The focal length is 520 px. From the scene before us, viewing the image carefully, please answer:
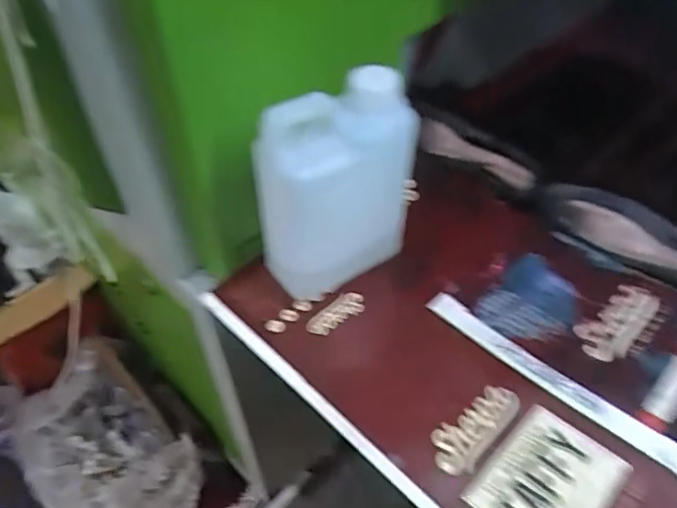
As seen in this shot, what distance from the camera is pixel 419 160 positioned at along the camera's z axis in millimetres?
719

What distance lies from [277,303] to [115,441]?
2.481 feet

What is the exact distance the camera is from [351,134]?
41.0cm

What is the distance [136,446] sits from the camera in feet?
3.472

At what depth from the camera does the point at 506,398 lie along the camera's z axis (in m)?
0.433

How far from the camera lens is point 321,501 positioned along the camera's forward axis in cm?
110.7

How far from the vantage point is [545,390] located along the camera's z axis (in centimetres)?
44.9

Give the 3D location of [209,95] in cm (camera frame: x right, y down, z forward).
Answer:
(-12.1, -14.9, 49.2)

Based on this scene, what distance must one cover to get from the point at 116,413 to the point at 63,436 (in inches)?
5.79

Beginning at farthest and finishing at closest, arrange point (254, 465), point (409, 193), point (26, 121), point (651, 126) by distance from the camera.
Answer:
point (254, 465)
point (651, 126)
point (409, 193)
point (26, 121)

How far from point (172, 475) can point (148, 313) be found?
1.019 feet

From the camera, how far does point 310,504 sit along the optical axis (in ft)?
3.646

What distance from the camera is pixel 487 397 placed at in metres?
0.434

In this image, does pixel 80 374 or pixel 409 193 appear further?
pixel 80 374

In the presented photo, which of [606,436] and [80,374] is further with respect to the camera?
[80,374]

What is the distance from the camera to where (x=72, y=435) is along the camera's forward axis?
1006 millimetres

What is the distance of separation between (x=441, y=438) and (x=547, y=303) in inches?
7.22

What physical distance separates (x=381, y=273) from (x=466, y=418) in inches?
6.66

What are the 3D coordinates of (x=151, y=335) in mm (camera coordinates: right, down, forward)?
(-347, 151, 974)

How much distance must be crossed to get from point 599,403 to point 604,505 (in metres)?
0.087

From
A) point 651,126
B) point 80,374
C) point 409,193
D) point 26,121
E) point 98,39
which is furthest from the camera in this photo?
point 80,374

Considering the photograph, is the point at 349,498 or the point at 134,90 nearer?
the point at 134,90

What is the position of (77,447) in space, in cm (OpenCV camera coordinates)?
(-49.7, 36.8, 99.9)
